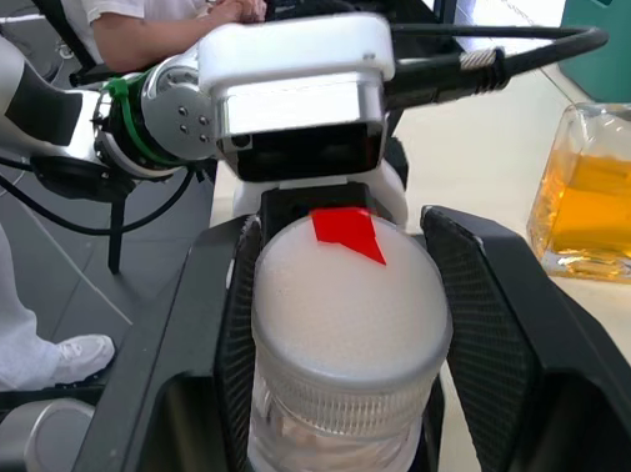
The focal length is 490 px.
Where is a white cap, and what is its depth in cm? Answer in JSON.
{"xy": [352, 331], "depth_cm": 8.1}
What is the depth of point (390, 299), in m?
0.084
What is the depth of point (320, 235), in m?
0.094
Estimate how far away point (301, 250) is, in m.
0.092
